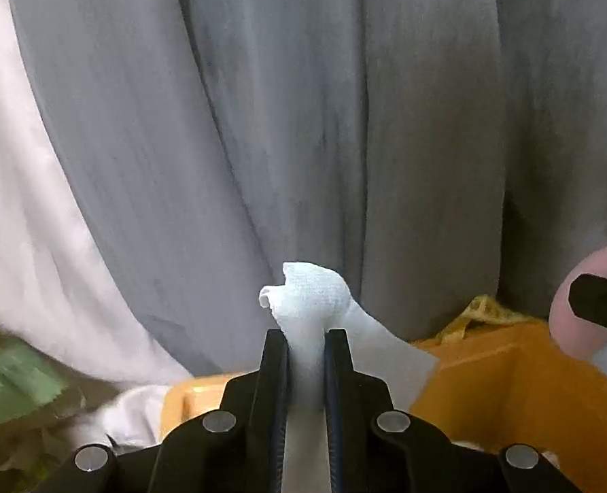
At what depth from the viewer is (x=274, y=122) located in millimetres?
244

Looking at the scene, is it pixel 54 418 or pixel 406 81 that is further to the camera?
pixel 54 418

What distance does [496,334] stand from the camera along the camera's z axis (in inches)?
11.71

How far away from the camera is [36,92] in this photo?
237mm

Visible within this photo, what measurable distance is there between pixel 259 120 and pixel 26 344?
0.836 feet

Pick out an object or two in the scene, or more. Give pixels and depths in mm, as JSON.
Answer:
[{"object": "white folded cloth", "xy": [310, 311], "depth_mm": 129}, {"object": "pink ball", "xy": [565, 318], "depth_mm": 155}, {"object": "orange bin", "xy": [542, 392], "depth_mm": 272}]

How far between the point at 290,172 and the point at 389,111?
0.07 metres

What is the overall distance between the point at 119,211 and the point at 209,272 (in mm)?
72

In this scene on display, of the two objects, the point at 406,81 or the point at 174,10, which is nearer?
the point at 174,10

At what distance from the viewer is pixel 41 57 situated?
208mm

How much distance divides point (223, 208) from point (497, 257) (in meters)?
0.21

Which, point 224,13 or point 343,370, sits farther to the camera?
point 224,13

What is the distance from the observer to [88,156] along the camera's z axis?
0.765 ft

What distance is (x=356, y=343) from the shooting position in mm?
138

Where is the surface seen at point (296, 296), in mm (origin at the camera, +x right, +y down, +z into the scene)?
(-2, 15, 129)

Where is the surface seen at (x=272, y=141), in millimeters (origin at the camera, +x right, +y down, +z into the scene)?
(-19, -64, 249)

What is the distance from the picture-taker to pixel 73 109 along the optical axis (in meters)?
0.22

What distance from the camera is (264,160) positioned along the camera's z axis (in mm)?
253
